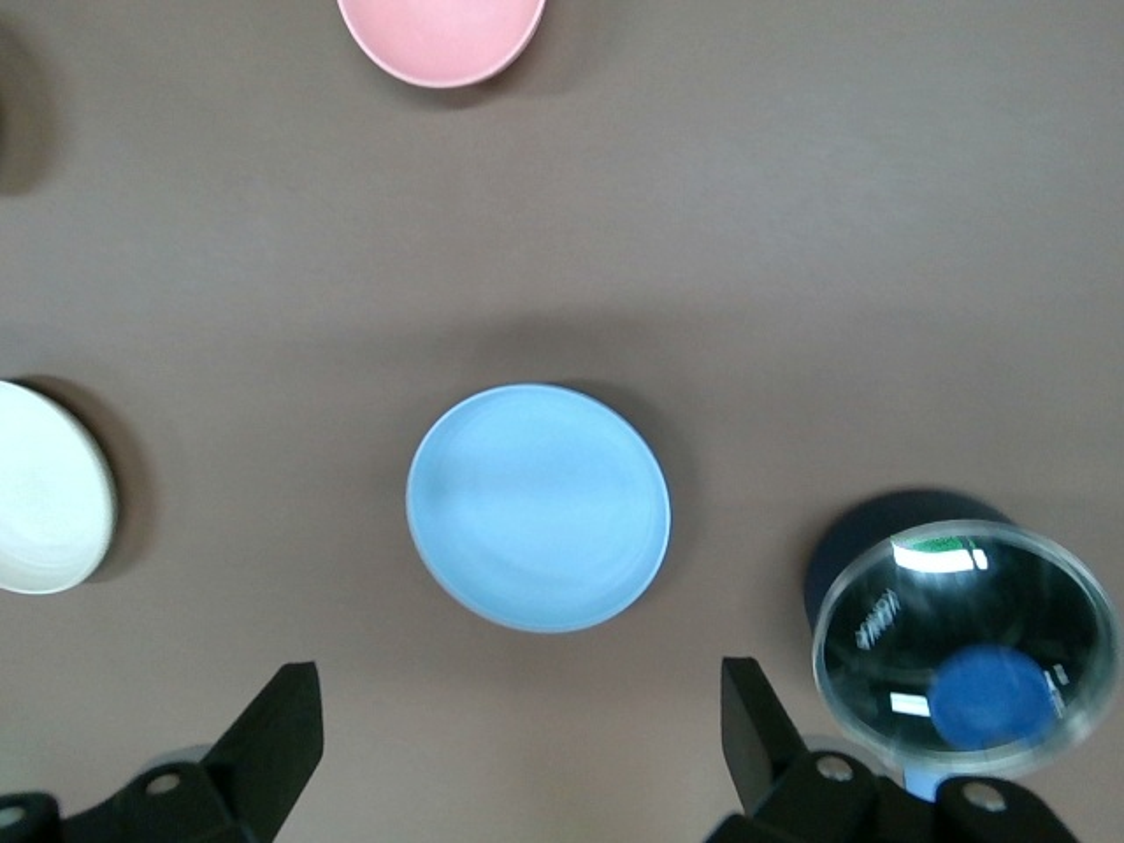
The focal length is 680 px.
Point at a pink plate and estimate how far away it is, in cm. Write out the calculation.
Pixel: (427, 43)
Edge pixels: (359, 43), (525, 43)
Span in the image = 525 − 359 = 166 px
True span ≈ 10.5 cm
Distance from the camera = focal length × true span / span in the image = 680 × 10.5 / 166 = 43.0 cm
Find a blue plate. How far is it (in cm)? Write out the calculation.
Pixel: (536, 496)
Edge pixels: (408, 508), (670, 508)
Span in the image = 670 − 408 = 262 px
True span ≈ 19.5 cm
Distance from the camera = focal length × true span / span in the image = 680 × 19.5 / 262 = 50.6 cm
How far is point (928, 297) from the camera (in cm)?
43.5
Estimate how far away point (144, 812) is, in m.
0.097
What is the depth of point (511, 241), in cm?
47.3
